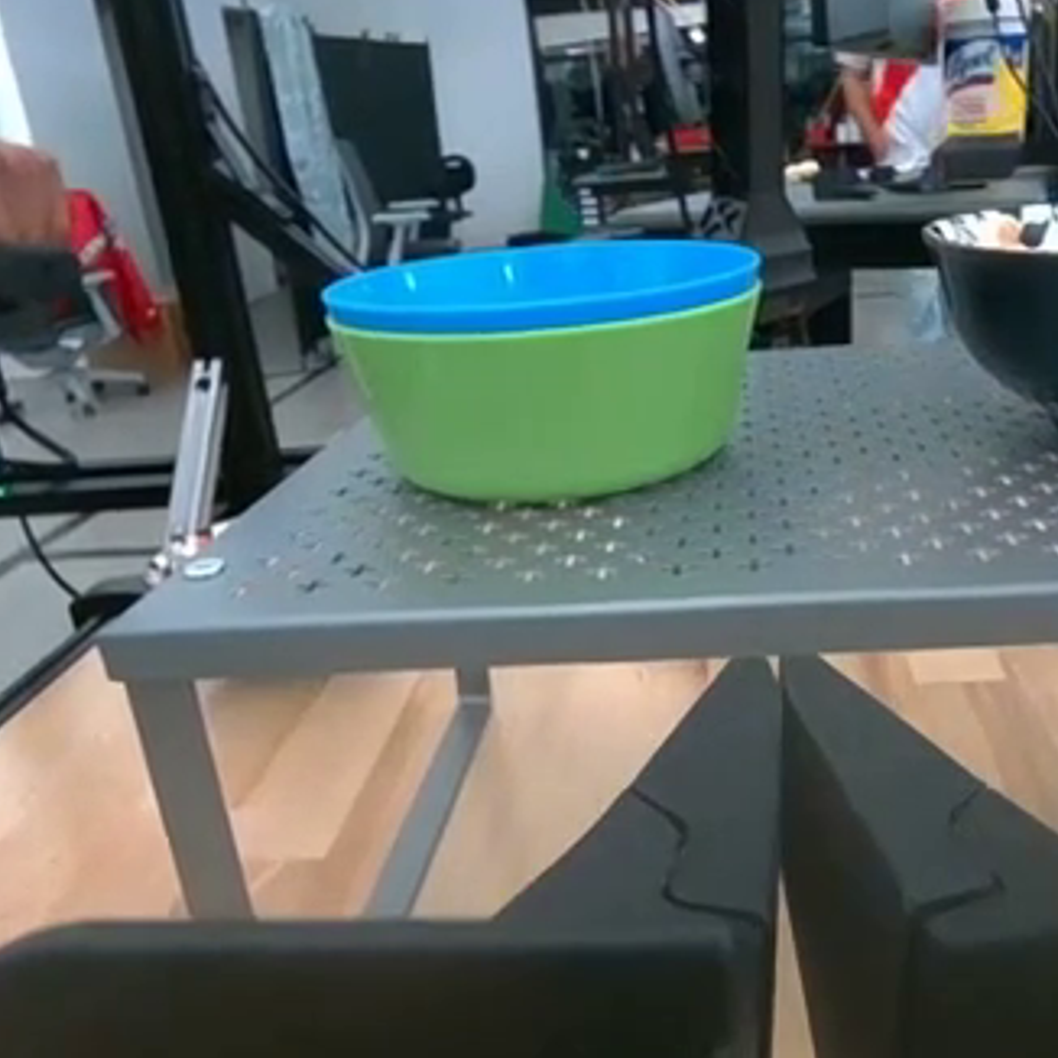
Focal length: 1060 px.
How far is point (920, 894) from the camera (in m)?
0.06
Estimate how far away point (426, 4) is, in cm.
426.1
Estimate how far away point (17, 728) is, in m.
0.49
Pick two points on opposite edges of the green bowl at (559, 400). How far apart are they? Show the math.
Actual span ≈ 9.4 cm
Opposite edges: (376, 419), (741, 388)
Span in the image = sqrt((741 - 376)^2 + (419 - 388)^2) = 366 px
